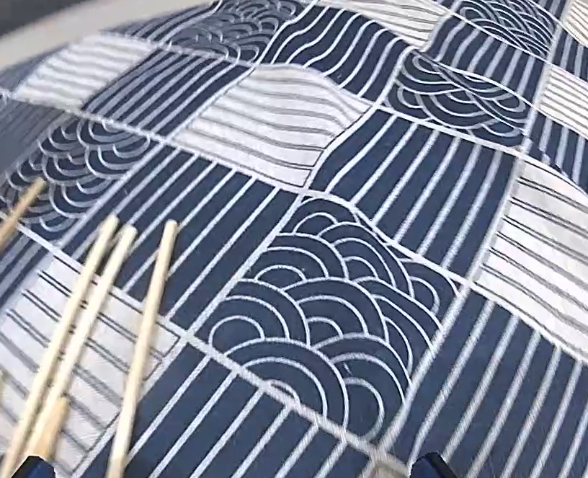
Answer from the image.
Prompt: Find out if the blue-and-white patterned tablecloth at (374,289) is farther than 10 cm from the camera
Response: yep

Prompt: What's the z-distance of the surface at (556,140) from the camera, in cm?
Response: That's 20.7 cm.

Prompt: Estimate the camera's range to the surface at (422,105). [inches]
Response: The surface at (422,105) sits about 8.4 in away.

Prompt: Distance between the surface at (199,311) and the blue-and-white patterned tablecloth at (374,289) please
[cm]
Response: I get 6.2 cm.

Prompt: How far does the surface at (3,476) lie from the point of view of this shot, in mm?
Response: 114 mm.

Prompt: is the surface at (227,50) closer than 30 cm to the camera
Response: yep

